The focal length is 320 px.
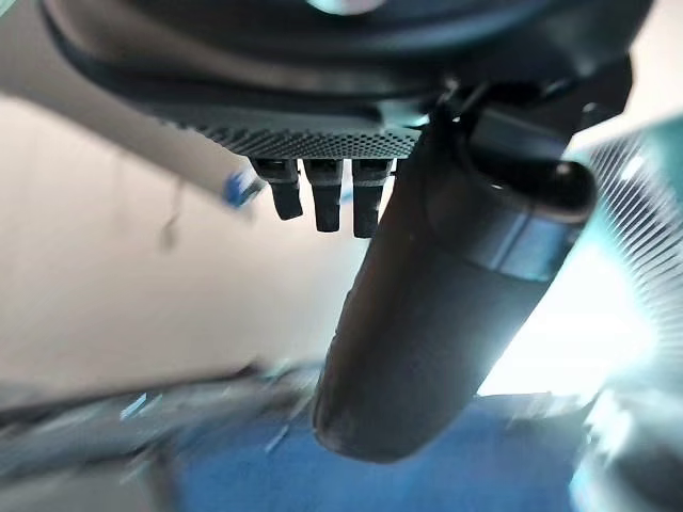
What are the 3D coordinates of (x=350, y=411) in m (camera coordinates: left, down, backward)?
(0.001, 0.027, -0.061)

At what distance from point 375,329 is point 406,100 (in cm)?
3.6

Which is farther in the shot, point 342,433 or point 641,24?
point 342,433

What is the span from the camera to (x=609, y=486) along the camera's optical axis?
0.655 feet

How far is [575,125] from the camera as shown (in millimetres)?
46

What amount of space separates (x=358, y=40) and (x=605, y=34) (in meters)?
0.032

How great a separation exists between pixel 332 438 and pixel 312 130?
0.203 ft

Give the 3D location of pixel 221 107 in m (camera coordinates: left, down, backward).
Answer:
(0.022, -0.026, -0.052)

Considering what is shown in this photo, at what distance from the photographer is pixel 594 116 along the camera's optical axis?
50 millimetres

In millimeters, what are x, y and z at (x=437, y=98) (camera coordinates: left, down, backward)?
(-12, -26, -49)

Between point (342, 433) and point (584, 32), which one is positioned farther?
point (342, 433)

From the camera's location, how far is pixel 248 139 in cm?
7.0

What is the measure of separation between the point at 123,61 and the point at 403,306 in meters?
0.053

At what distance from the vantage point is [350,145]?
0.081m

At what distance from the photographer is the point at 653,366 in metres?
0.208

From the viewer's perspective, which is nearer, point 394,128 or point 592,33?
point 592,33

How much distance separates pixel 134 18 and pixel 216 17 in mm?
10

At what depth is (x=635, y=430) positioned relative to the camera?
0.649 ft

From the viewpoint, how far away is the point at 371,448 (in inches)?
2.53

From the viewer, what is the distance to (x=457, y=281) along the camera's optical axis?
45mm
